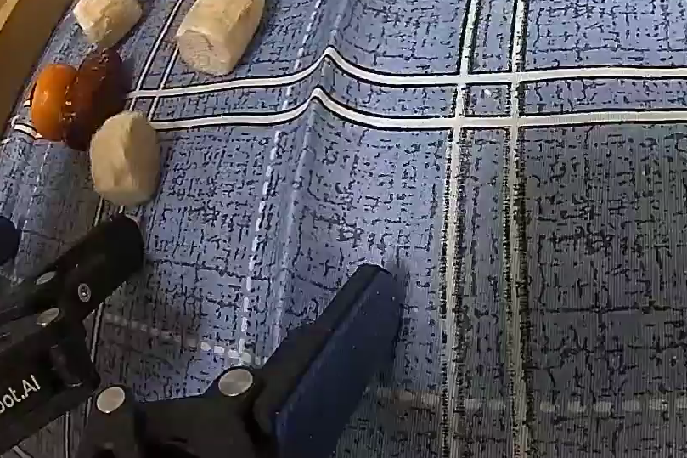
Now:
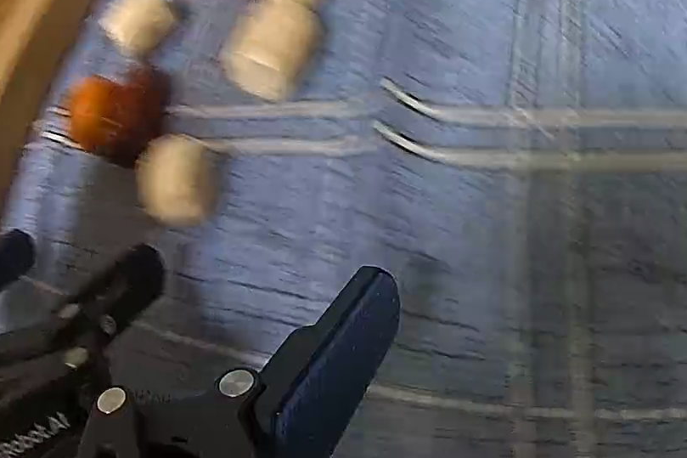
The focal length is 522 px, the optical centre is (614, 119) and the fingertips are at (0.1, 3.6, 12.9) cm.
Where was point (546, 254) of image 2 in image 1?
[485, 223]
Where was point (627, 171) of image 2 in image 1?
[576, 130]
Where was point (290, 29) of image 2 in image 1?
[243, 6]
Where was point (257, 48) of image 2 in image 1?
[210, 27]
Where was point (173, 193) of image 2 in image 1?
[116, 168]
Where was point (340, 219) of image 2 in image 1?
[276, 193]
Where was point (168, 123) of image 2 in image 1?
[126, 108]
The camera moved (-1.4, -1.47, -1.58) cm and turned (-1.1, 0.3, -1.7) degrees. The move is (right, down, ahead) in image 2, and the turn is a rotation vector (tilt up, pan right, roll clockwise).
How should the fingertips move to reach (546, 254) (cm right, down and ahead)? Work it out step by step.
In image 1: (485, 223)
Lens distortion: small
Corrected for the turn = (485, 223) rotated by (1.1, -0.3, 1.7) degrees = (480, 209)
Parallax in x = 480 − 546 = -66 px
Pixels from centre = 480 − 614 = -134 px
Depth = (focal length × move right − pixels from centre × move ahead) / parallax = (522 × (-1.4) − (-134) × (-1.58)) / (-66) = (-730.8 − 211.72) / (-66) = -942.52 / (-66) = 14.3 cm
Right of the camera = (x − centre x) × depth / focal length = (546 − 614) × 14.3 / 522 = -1.9 cm
Down from the camera = (y − centre y) × depth / focal length = (254 − 119) × 14.3 / 522 = 3.7 cm
Offset = (right, down, depth) − fingertips = (-1.9, 3.7, 14.3) − (0.1, 3.6, 12.9) = (-2.0, 0.1, 1.4) cm
Between the fingers? maybe
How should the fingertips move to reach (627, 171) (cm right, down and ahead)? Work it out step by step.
In image 1: (576, 130)
Lens distortion: small
Corrected for the turn = (576, 130) rotated by (1.1, -0.3, 1.7) degrees = (573, 119)
Parallax in x = 573 − 627 = -54 px
Pixels from centre = 573 − 614 = -41 px
Depth = (focal length × move right − pixels from centre × move ahead) / parallax = (522 × (-1.4) − (-41) × (-1.58)) / (-54) = (-730.8 − 64.78) / (-54) = -795.58 / (-54) = 14.7 cm
Right of the camera = (x − centre x) × depth / focal length = (627 − 614) × 14.7 / 522 = 0.4 cm
Down from the camera = (y − centre y) × depth / focal length = (171 − 119) × 14.7 / 522 = 1.5 cm
Offset = (right, down, depth) − fingertips = (0.4, 1.5, 14.7) − (0.1, 3.6, 12.9) = (0.3, -2.1, 1.8) cm
Between the fingers? no
